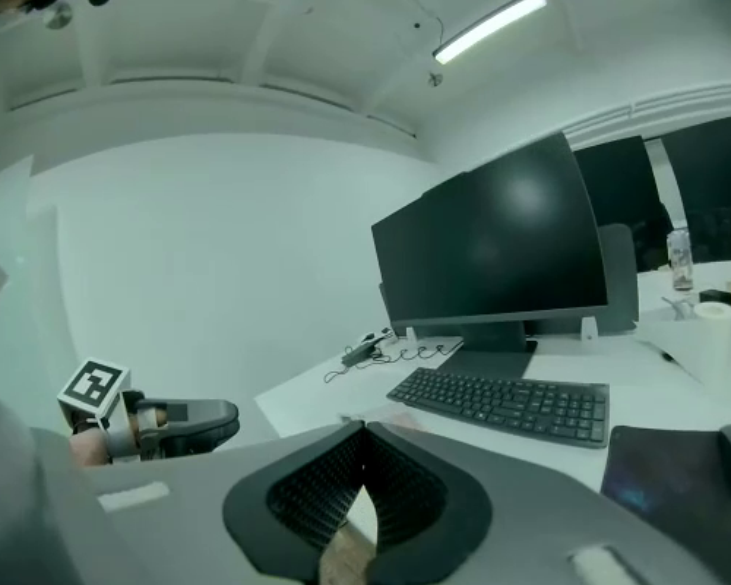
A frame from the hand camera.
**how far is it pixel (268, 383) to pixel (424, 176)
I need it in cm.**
approximately 282.3 centimetres

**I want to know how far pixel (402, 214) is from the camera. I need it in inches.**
approximately 21.8 inches

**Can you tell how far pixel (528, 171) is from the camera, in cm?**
approximately 31.1 centimetres

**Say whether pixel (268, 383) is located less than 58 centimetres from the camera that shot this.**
no

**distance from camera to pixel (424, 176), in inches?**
approximately 103.8 inches

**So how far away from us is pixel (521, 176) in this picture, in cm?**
approximately 32.3 centimetres

